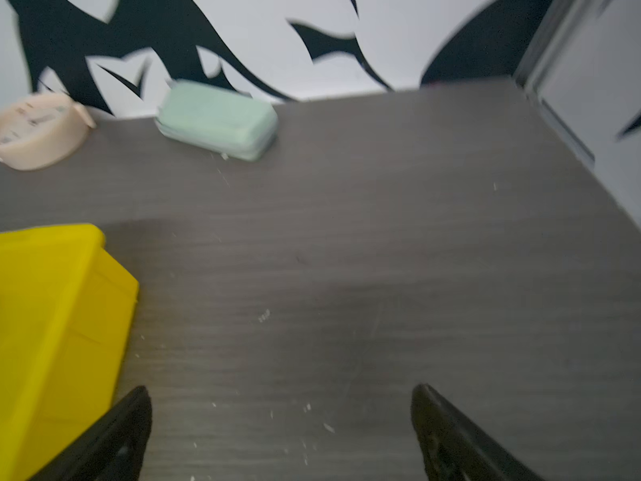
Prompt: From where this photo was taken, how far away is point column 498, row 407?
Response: 19.6 centimetres

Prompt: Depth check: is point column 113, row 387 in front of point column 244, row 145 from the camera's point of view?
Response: yes

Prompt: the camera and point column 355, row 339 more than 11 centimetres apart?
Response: yes

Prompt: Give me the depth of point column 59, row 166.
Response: 33.8 centimetres

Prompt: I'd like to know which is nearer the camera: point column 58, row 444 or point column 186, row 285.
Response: point column 58, row 444

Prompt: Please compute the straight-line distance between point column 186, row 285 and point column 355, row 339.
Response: 15.7 centimetres

